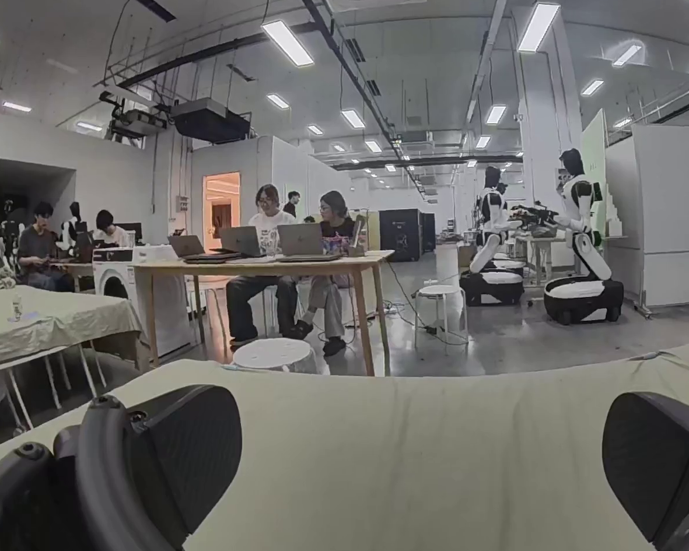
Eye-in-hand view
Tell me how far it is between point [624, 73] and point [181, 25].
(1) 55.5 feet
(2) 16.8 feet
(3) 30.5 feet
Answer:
3
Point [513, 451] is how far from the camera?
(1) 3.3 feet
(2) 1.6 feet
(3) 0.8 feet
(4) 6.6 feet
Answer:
2
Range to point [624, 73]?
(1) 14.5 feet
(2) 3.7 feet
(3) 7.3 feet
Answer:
1
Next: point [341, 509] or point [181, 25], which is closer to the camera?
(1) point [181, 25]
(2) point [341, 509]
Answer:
2
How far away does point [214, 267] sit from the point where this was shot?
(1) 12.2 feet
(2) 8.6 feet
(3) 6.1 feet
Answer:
3
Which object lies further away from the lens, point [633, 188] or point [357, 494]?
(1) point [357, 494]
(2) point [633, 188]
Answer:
2
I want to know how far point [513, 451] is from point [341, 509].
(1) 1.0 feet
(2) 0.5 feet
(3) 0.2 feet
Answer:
1
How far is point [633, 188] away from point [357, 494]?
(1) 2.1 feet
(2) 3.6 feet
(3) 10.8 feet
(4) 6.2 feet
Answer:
3
